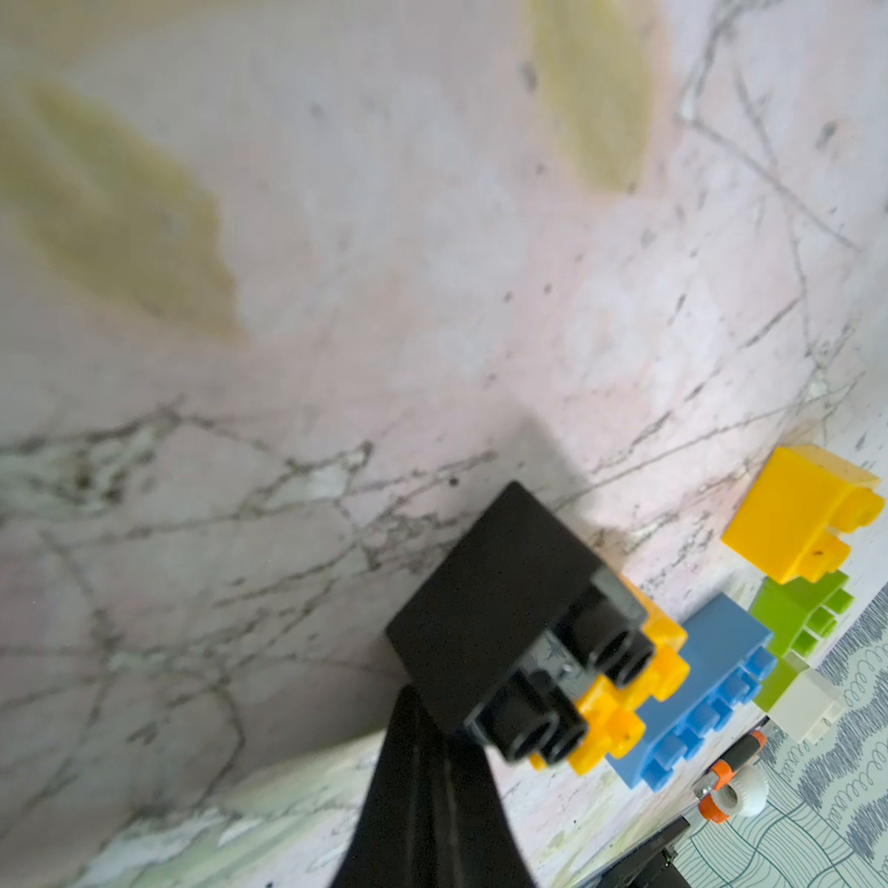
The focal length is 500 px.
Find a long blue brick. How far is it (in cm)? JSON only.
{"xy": [727, 655], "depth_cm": 16.6}
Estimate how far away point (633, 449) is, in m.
0.097
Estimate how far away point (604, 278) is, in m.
0.069
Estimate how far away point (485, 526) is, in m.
0.077
